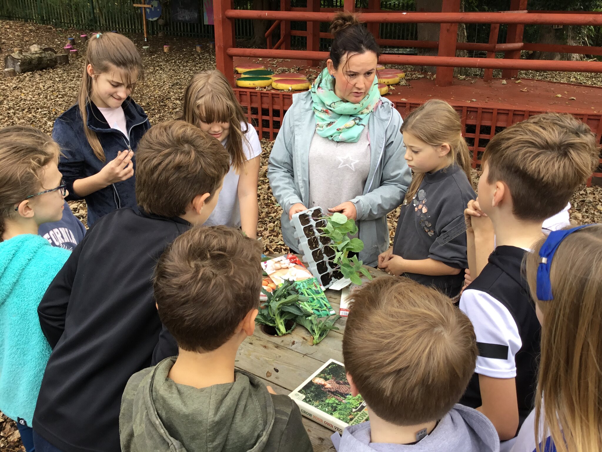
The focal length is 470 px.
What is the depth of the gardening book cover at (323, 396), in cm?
158.3
